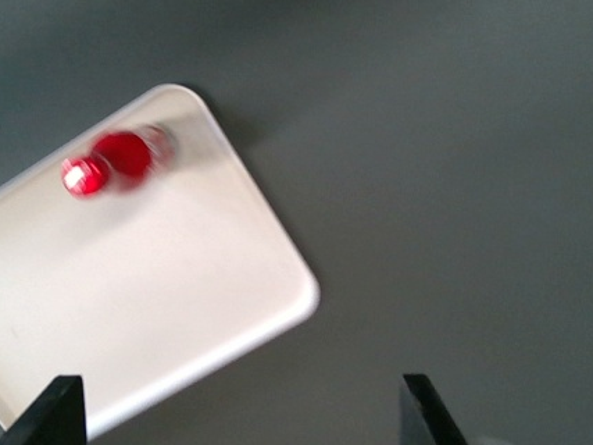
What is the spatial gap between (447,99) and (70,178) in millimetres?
342

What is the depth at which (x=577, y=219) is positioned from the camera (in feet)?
1.746

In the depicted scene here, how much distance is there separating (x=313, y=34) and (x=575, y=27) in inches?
9.37

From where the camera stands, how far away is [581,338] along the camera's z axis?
0.559 meters

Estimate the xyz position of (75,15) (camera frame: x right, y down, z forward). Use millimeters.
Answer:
(-206, -193, 480)

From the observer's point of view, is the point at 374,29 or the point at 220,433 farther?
the point at 220,433

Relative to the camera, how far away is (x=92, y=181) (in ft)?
1.346

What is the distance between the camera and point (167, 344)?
1.807 feet

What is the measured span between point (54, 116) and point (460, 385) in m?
0.491

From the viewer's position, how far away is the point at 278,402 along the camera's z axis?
22.52 inches

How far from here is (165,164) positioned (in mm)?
510

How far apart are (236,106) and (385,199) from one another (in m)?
0.169

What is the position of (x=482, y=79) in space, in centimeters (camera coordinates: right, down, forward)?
(17.2, -13.2, 49.9)

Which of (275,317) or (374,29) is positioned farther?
(275,317)

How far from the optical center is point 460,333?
0.556m

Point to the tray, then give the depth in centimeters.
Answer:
(140, 299), 53.8 centimeters

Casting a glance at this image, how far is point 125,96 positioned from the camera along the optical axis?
49.7 cm
